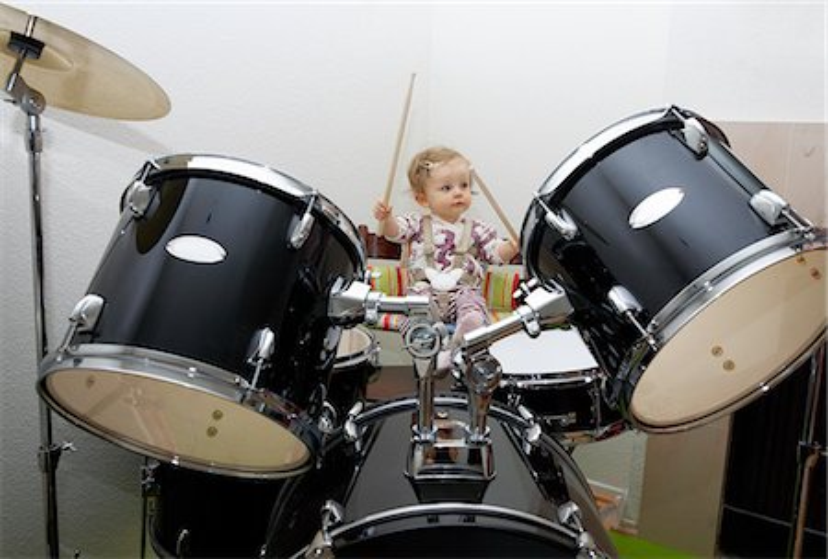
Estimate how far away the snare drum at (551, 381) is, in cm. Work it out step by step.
Edges: (521, 332), (580, 444)
True size: about 23.4 cm
Size in the image = sqrt((580 - 521)^2 + (444 - 332)^2) = 127 px
Focal length: about 670 px
Distance = focal length * true size / size in the image = 670 * 23.4 / 127 = 123.4 cm
